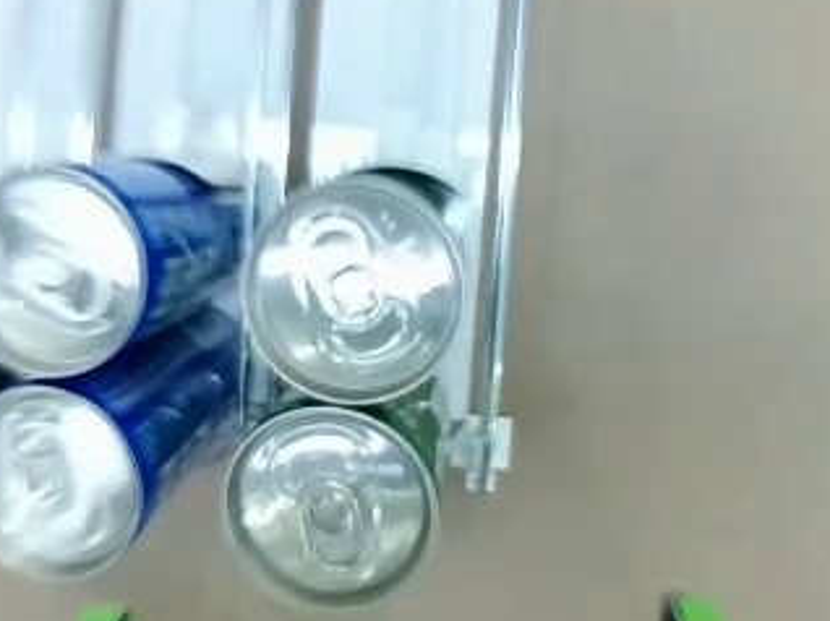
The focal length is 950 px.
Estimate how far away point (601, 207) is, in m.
0.34
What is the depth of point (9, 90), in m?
0.34
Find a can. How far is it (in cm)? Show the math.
Location: (92, 259)
Opposite edges: (92, 165), (113, 354)
Apparent span = sqrt((113 - 92)**2 + (354 - 165)**2) = 190 px
Real span ~ 4.6 cm
Depth = focal length * real span / apparent span = 950 * 4.6 / 190 = 23.0 cm
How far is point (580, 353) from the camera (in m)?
0.35
